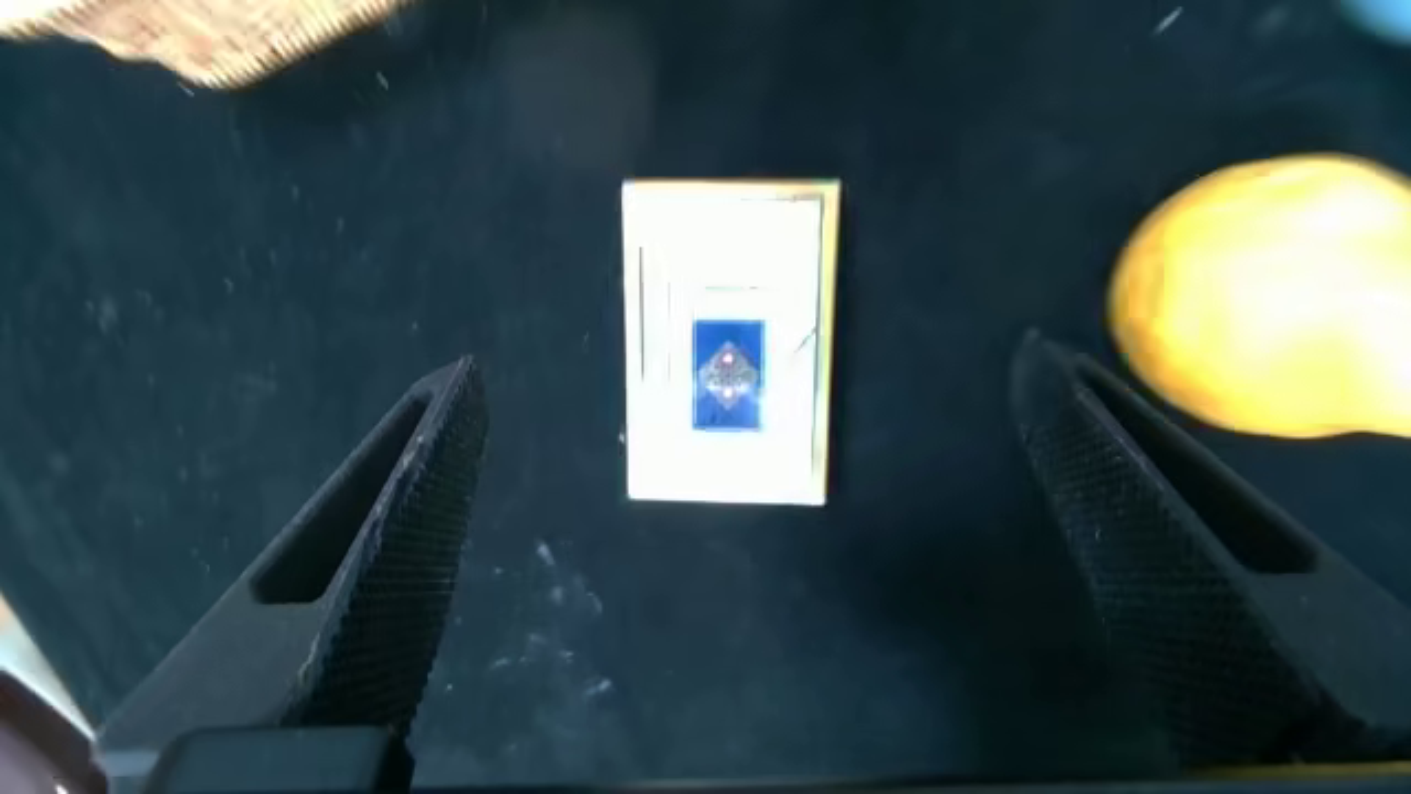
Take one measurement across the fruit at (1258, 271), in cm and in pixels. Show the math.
True size: about 6.8 cm
Opposite edges: (1258, 162), (1258, 433)
Size in the image = 433 - 162 = 271 px
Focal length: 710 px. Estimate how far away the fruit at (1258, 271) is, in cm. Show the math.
Depth = focal length * true size / size in the image = 710 * 6.8 / 271 = 17.8 cm
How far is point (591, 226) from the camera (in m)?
0.223
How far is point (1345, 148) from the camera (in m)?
0.200
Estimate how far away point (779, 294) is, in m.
0.206
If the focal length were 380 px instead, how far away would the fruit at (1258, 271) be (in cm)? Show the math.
Depth = focal length * true size / size in the image = 380 * 6.8 / 271 = 9.5 cm
